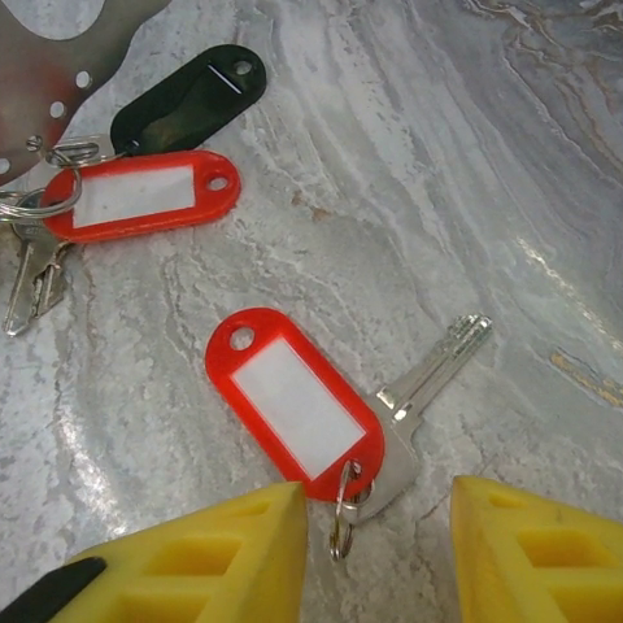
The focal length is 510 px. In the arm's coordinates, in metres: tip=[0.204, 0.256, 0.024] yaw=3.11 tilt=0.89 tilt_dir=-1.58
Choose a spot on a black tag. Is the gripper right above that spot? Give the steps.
Black tag: pixel (188, 107)
Where the gripper would land: (381, 507)
Error right in the image: about -0.052 m
Error up in the image: about 0.106 m
Image right, in the arm's axes = (cos(yaw), sin(yaw)) = (cos(3.11), sin(3.11)) = (-1.000, 0.032)
Image up, in the arm's axes = (-sin(yaw), cos(yaw)) = (-0.032, -1.000)
Move = error right * image right + error up * image up = -0.052 * (-1.000, 0.032) + 0.106 * (-0.032, -1.000) = (0.049, -0.108) m
New position = tip + move = (0.204, 0.256) + (0.049, -0.108) = (0.253, 0.148) m
Distance to move = sqrt(0.049^2 + (-0.108)^2) = 0.119 m
Lined up (within 0.02 m)? 0.119 >= 0.02, so no
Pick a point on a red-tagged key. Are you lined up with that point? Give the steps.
Red-tagged key: pixel (296, 403)
Where the gripper would land: (381, 507)
Error right in the image: about -0.018 m
Error up in the image: about 0.021 m
Image right, in the arm's axes = (cos(yaw), sin(yaw)) = (cos(3.11), sin(3.11)) = (-1.000, 0.032)
Image up, in the arm's axes = (-sin(yaw), cos(yaw)) = (-0.032, -1.000)
Move = error right * image right + error up * image up = -0.018 * (-1.000, 0.032) + 0.021 * (-0.032, -1.000) = (0.017, -0.022) m
New position = tip + move = (0.204, 0.256) + (0.017, -0.022) = (0.221, 0.234) m
Distance to move = sqrt(0.017^2 + (-0.022)^2) = 0.028 m
Lined up (within 0.02 m)? 0.028 >= 0.02, so no
